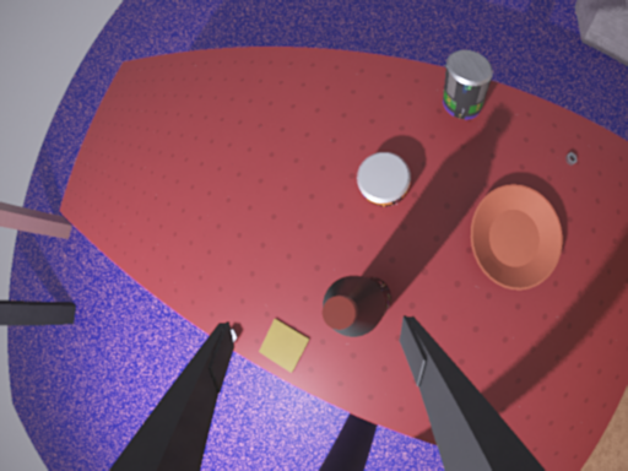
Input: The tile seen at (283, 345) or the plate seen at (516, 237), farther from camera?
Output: the tile
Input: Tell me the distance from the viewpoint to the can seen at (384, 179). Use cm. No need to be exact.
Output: about 44 cm
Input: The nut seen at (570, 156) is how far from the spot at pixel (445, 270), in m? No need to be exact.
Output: about 0.32 m
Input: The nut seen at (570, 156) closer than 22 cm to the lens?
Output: no
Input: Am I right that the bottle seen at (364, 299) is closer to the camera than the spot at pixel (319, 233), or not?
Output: yes
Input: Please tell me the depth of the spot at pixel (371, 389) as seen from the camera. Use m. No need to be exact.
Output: about 0.43 m
